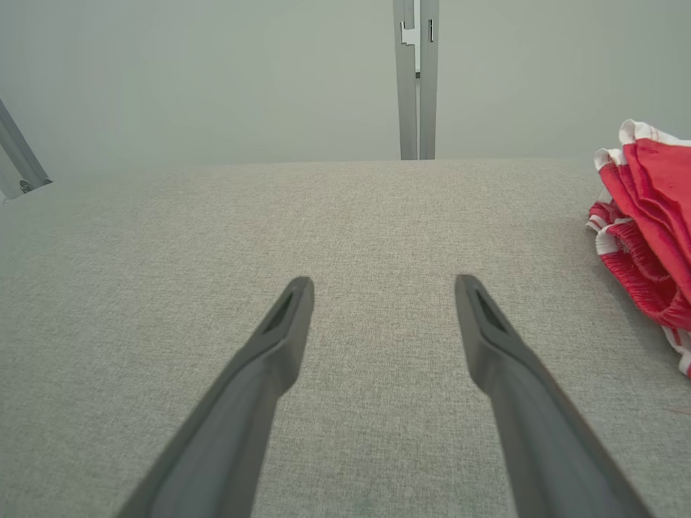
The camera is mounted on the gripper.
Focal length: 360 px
point [199, 178] z distance from camera (cm):
48.6
point [338, 314] camera depth (cm):
24.6
less depth (point [217, 397] vs point [296, 397]):
point [217, 397]
closest to lens, point [260, 357] or point [41, 208]:
point [260, 357]
point [624, 87] observed depth (cm):
60.0
measured distance point [217, 397] to point [260, 357] (cm):
1.3
